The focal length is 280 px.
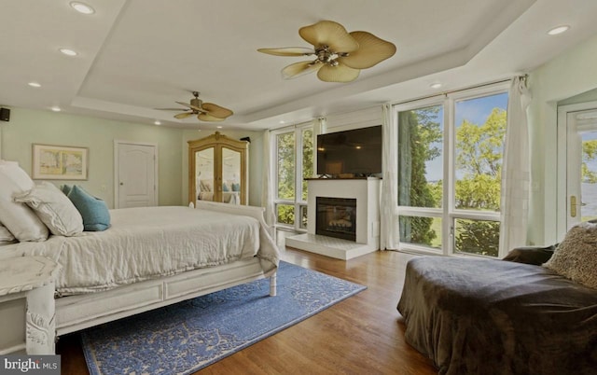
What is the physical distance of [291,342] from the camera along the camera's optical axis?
1.98 meters

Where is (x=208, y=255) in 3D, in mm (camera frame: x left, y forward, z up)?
(751, 2316, -564)

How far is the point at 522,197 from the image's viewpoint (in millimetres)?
3264

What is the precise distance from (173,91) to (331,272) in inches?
147

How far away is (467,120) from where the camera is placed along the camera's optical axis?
3992 mm

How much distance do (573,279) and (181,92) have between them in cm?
508

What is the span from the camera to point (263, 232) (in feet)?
8.86

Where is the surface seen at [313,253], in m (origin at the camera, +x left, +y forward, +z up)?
(-0.25, 4.55, -1.08)

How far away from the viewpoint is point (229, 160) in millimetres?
6359

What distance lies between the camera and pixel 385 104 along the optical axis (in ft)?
14.9

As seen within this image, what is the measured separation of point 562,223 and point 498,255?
2.52 ft

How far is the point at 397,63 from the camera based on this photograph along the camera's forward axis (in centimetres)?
347

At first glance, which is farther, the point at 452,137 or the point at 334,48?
the point at 452,137

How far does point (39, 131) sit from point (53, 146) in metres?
0.31

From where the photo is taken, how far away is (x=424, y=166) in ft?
14.5

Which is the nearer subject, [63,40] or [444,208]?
[63,40]

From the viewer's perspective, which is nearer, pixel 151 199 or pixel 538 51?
pixel 538 51

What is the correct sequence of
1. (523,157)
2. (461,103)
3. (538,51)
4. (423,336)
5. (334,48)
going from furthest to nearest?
(461,103) → (523,157) → (538,51) → (334,48) → (423,336)

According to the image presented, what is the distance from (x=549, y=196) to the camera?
318 cm

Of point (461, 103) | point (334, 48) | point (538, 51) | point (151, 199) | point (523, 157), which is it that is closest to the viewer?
point (334, 48)

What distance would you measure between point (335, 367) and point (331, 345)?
0.75 ft

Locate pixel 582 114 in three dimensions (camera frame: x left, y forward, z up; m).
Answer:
(-3.21, 3.14, 0.83)

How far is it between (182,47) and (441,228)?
13.9ft
